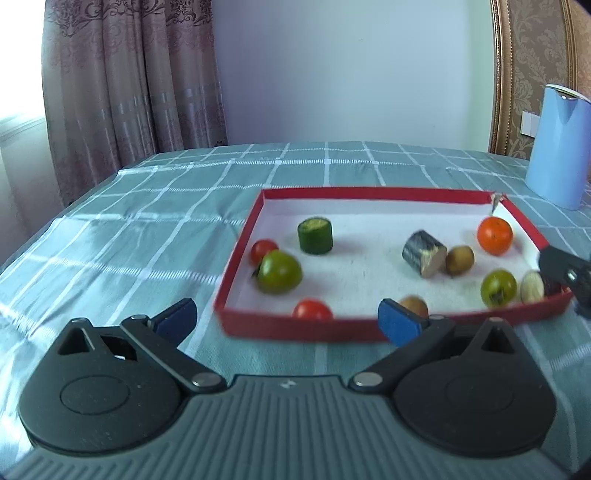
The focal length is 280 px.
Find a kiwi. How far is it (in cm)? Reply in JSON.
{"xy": [459, 259], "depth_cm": 21.2}
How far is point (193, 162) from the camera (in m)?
0.534
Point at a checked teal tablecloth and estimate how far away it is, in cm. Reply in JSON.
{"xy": [129, 236], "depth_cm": 31.7}
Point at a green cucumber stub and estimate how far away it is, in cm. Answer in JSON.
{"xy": [315, 235], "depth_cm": 25.0}
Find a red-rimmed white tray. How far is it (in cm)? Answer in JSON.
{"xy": [369, 194], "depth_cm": 31.4}
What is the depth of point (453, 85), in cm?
82.6
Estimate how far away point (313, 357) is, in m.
0.172
